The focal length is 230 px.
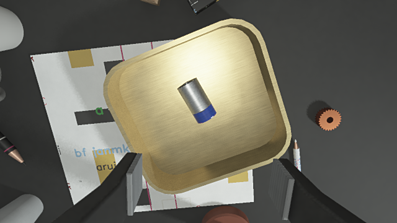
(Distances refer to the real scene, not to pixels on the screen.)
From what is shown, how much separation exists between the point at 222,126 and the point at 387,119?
0.266 metres

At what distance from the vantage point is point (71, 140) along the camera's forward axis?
382 mm

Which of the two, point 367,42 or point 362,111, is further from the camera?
point 362,111

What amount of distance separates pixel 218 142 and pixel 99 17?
26.2cm

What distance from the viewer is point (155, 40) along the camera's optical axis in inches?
13.44

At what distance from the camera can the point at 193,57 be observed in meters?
0.342

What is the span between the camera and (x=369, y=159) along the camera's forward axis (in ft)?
1.283

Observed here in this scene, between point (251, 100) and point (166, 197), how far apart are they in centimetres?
22.7

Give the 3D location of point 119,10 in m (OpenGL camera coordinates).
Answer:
(-0.113, 0.146, -0.331)

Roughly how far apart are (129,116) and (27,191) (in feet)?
0.808

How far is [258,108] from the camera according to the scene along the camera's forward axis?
362 millimetres

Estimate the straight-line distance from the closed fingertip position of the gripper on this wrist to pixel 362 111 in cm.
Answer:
36.3

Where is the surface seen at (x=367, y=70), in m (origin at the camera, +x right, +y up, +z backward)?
(0.258, 0.062, -0.352)

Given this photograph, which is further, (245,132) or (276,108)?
(245,132)

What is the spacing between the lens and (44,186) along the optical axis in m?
0.409

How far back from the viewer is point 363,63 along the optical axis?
1.144 ft

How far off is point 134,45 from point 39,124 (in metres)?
0.208

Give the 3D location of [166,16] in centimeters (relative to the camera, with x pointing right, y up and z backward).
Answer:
(-4.7, 13.8, -33.2)

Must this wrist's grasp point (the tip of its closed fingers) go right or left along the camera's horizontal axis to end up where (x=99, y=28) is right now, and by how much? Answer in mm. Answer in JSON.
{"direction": "left", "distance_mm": 150}

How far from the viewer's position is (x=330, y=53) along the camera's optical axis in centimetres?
34.5

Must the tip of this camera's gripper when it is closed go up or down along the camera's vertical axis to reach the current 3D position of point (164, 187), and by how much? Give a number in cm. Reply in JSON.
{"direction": "down", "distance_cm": 8.6}

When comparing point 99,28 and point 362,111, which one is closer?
point 99,28

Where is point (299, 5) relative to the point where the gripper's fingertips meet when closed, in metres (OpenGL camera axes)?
(0.140, 0.182, -0.211)

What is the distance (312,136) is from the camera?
0.380m

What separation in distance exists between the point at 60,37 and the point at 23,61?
71mm
